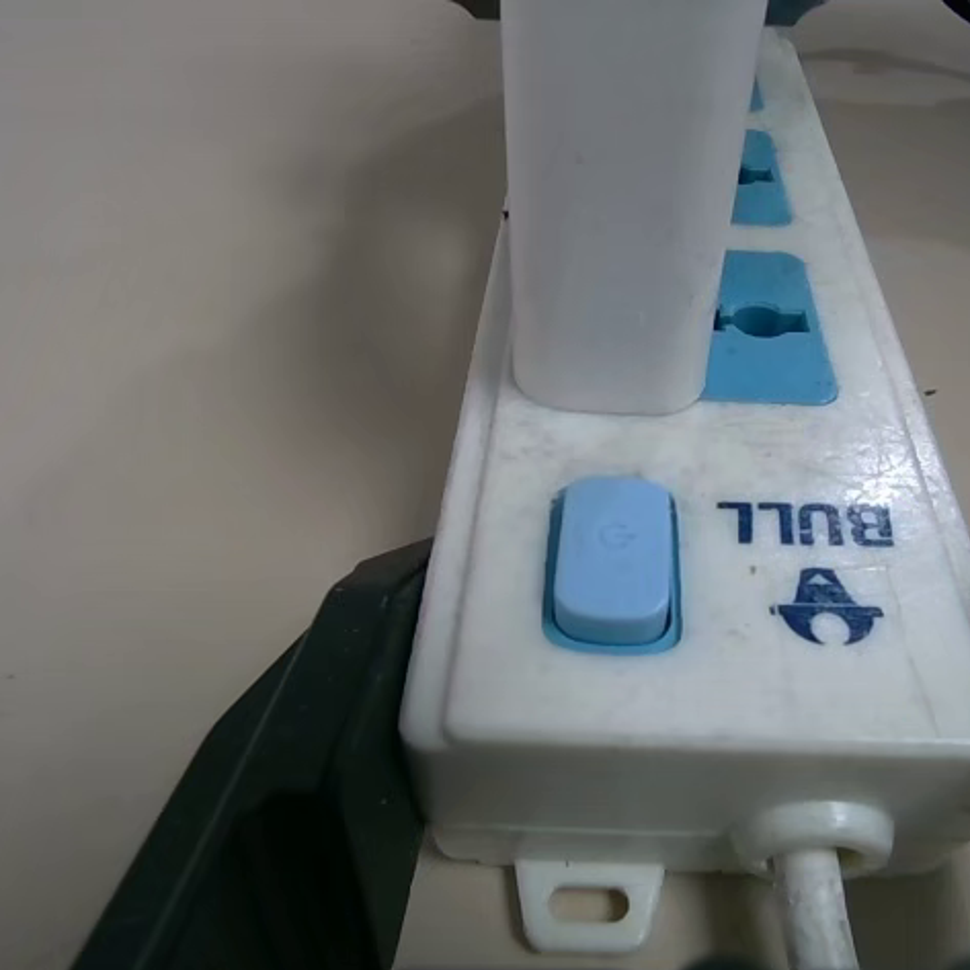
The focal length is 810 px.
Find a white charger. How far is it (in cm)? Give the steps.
Position in the image: (628, 208)
Opposite edges: (507, 208), (731, 208)
Span in the image = 731 − 507 = 224 px
Physical span ≈ 2.3 cm
Distance = focal length × physical span ÷ span in the image = 810 × 2.3 ÷ 224 = 8.3 cm
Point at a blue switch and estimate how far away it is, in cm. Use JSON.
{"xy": [612, 558], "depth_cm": 7.7}
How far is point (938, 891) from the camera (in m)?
0.089
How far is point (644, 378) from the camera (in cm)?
9.1
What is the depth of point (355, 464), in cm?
12.4
